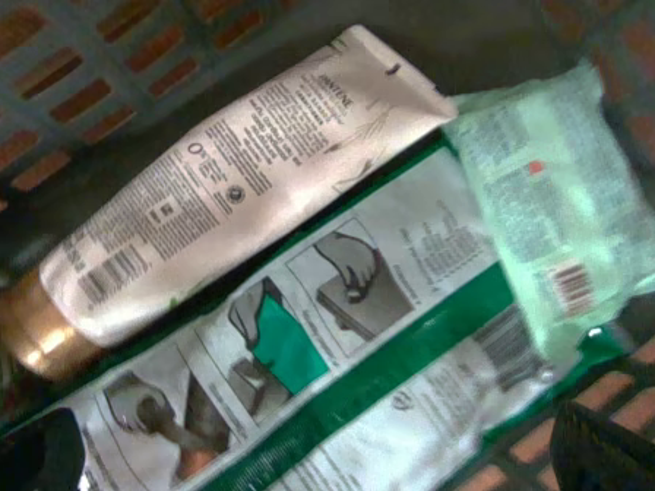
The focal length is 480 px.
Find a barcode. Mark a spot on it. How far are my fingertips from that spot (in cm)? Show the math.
Where the fingertips would meet: pixel (315, 432), depth ≈ 9.5 cm
Barcode: pixel (125, 265), depth ≈ 19.5 cm
Ahead = object depth - fingertip depth = 19.5 - 9.5 = 10.0 cm
Right of the fingertips ≈ -8.0 cm
Down from the fingertips ≈ -3.3 cm
Distance = √(ahead² + right² + down²) = √(10.0² + (-8.0)² + (-3.3)²) = 13.2 cm
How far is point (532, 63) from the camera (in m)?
0.244
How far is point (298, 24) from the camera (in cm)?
23.7
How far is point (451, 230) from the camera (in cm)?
23.4
